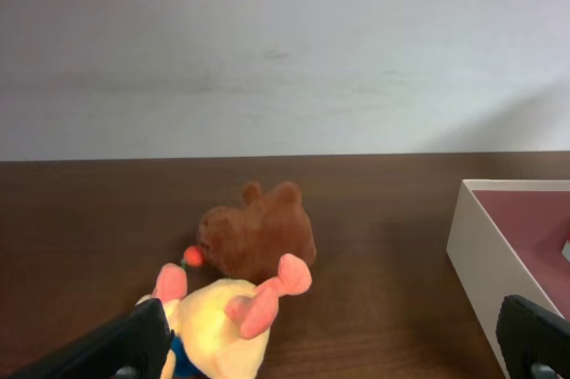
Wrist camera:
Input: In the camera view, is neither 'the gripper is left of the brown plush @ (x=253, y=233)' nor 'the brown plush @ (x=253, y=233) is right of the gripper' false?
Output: No.
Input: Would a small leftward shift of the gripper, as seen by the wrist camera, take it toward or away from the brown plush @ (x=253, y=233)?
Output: Toward.
